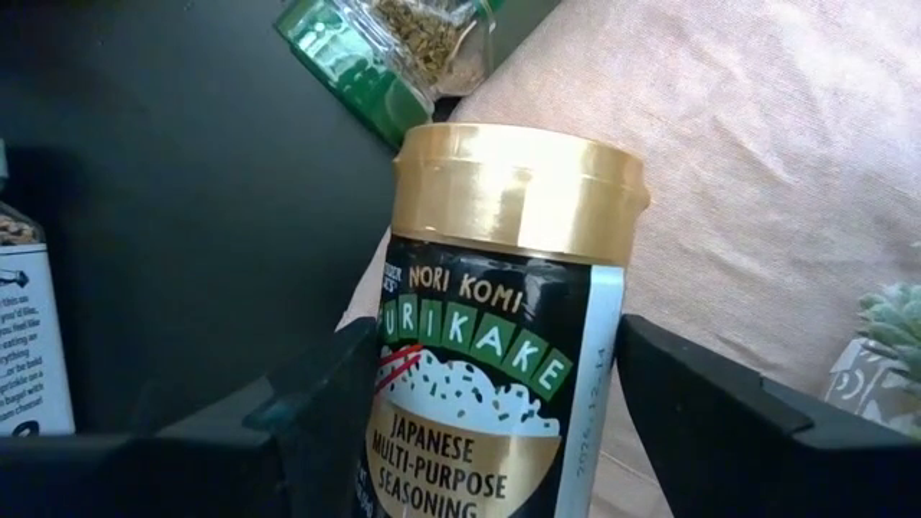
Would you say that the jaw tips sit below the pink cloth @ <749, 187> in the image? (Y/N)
Y
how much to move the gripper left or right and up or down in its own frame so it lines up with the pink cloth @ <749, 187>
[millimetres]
70 millimetres right; 29 millimetres up
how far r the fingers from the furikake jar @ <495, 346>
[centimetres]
approximately 3.0 centimetres
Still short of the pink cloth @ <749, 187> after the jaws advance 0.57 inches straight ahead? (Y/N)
Y
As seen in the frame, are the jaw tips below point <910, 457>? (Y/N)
N
